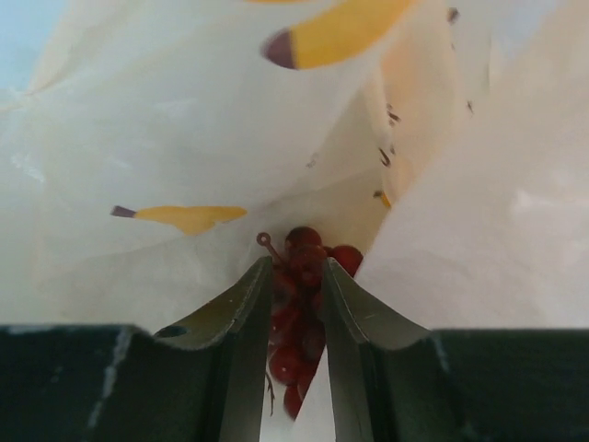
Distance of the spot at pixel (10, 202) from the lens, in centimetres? About 13.4 cm.
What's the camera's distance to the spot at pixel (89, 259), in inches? About 6.1 in.
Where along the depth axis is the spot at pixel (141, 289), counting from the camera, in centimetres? About 17.2 cm.
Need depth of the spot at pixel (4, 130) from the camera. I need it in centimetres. About 12.5 cm.
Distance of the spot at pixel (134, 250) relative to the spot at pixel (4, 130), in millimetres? About 65 mm.
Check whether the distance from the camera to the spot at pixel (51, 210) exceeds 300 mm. No.
